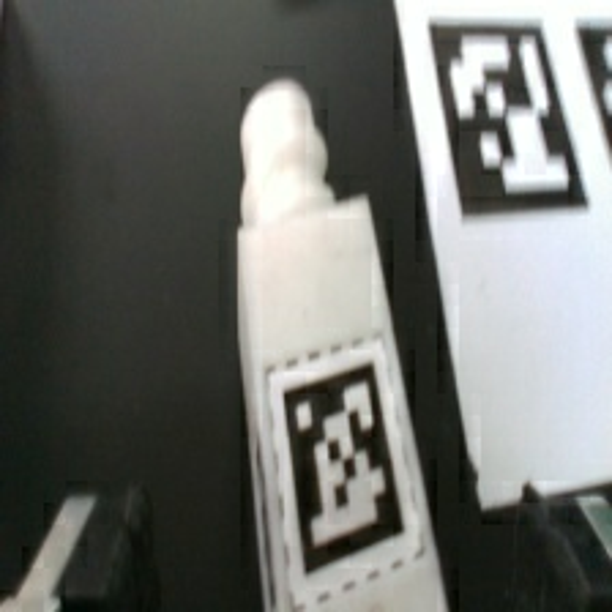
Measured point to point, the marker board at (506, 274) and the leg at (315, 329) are 7.7 centimetres apart.
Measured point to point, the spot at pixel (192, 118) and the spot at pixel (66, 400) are 5.8 centimetres apart.
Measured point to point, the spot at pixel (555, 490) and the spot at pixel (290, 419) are 8.3 centimetres apart.
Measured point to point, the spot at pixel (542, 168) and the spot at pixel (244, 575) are 12.4 centimetres apart.
